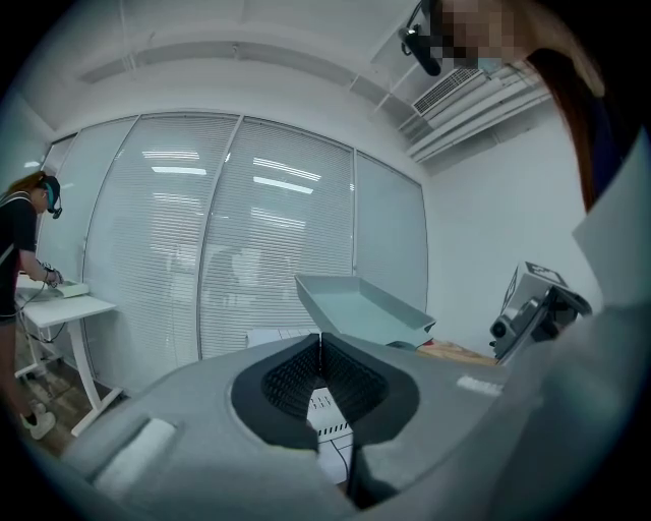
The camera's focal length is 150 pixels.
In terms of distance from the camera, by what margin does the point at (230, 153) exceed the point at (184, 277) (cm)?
Approx. 15.5 centimetres.

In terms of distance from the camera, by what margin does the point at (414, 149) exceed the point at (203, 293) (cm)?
Approx. 79.4 centimetres.

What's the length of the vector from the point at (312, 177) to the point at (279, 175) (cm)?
Approx. 26.3 centimetres.

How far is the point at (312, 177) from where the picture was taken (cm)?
Approx. 112.9 centimetres.

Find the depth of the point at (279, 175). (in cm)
Approx. 103.0 centimetres.

